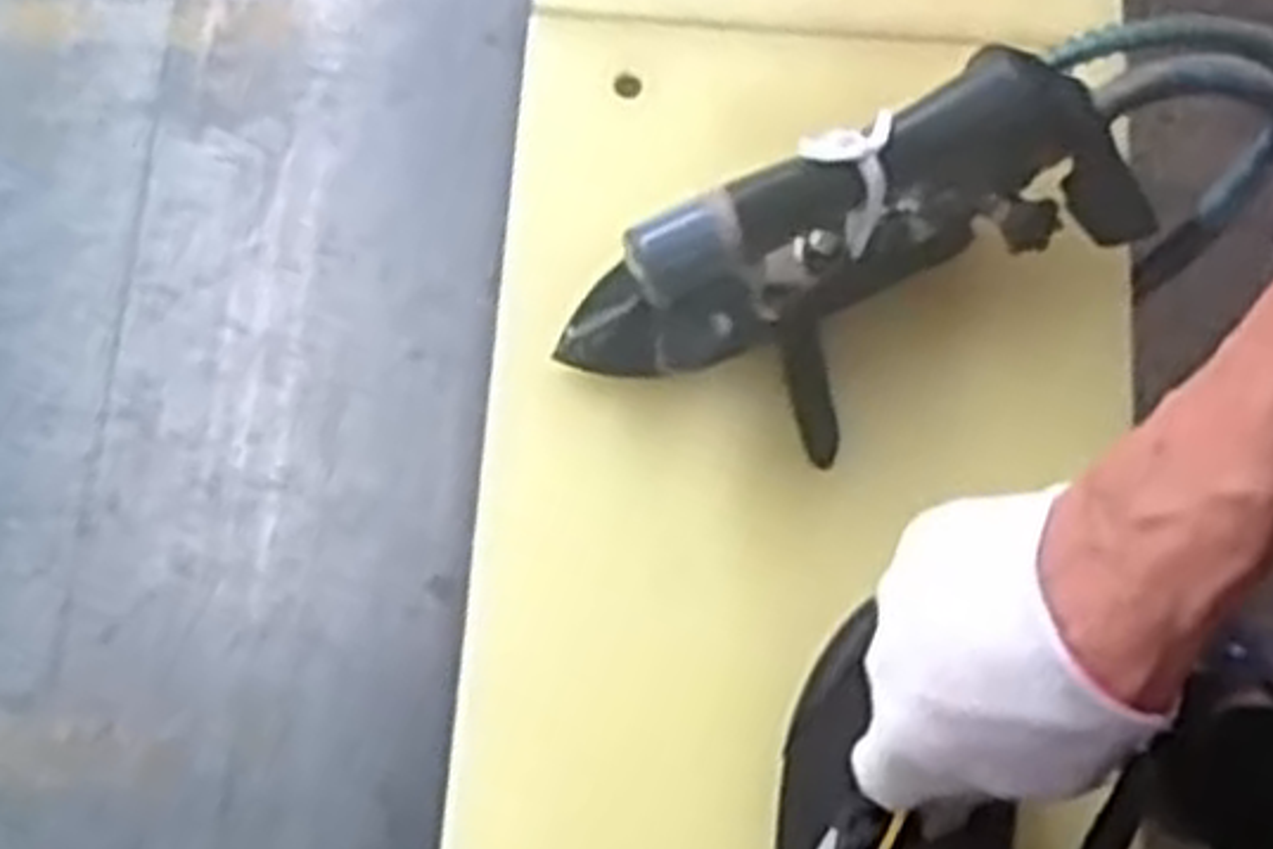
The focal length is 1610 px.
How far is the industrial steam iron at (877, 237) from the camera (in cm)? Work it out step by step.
Opposite edges: (556, 362), (1093, 91)
True span across the view ~ 23.3 cm
Span in pixels = sqrt((1093 - 556)**2 + (362 - 91)**2) = 602 px
Distance = focal length * true span / span in pixels = 1610 * 23.3 / 602 = 62.3 cm
